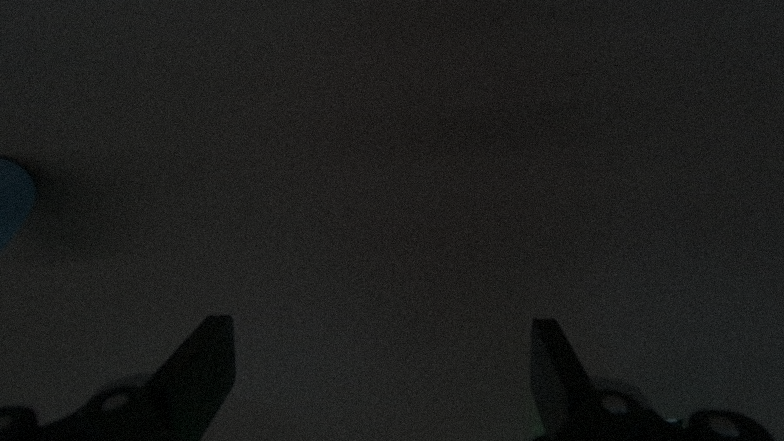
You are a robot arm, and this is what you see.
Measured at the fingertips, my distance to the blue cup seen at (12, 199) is 37cm.
